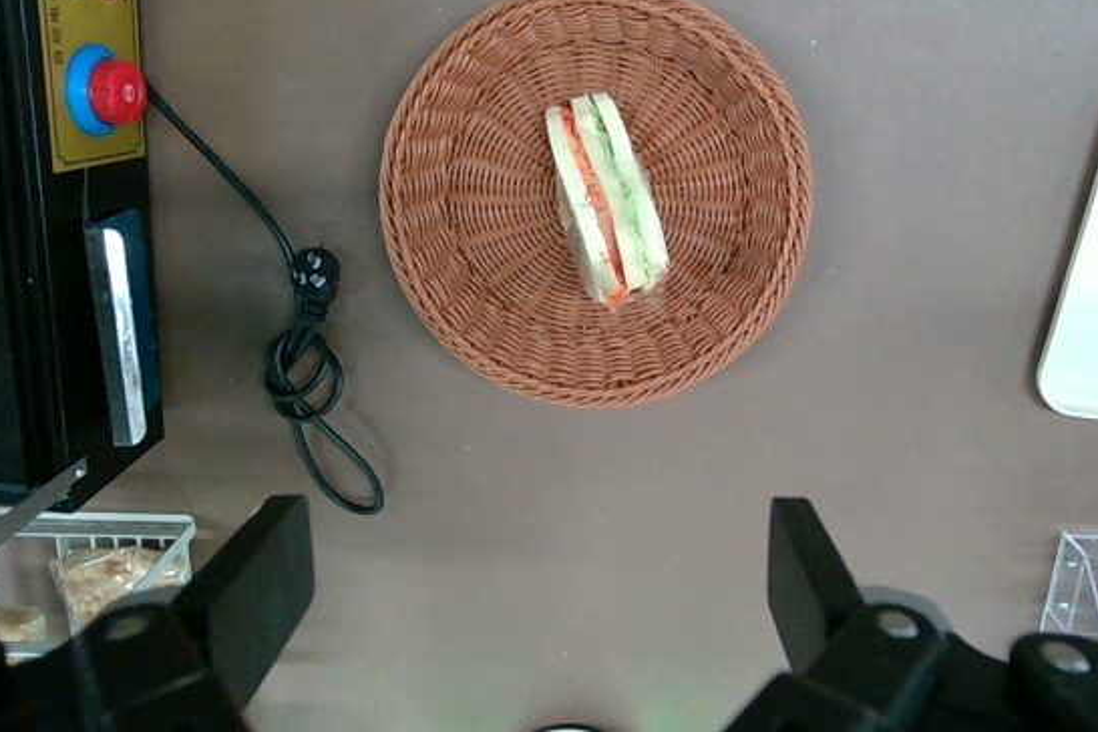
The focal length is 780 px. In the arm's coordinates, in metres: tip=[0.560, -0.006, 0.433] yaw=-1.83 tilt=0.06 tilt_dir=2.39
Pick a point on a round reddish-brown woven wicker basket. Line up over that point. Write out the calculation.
Round reddish-brown woven wicker basket: at (461, 200)
Spot straight below the gripper: (595, 232)
Offset right in the image ≈ -0.101 m
Offset up in the image ≈ 0.009 m
Image right, in the arm's axes = (cos(yaw), sin(yaw)) = (cos(-1.83), sin(-1.83)) = (-0.256, -0.967)
Image up, in the arm's axes = (-sin(yaw), cos(yaw)) = (0.967, -0.256)
Move = offset right × image right + offset up × image up = -0.101 × (-0.256, -0.967) + 0.009 × (0.967, -0.256) = (0.035, 0.095) m
Goal = tip + move = (0.560, -0.006) + (0.035, 0.095) = (0.595, 0.089) m
Distance to move = √(0.035² + 0.095²) = 0.101 m
Lined up before the move (within 0.02 m)? 0.101 ≥ 0.02, so no
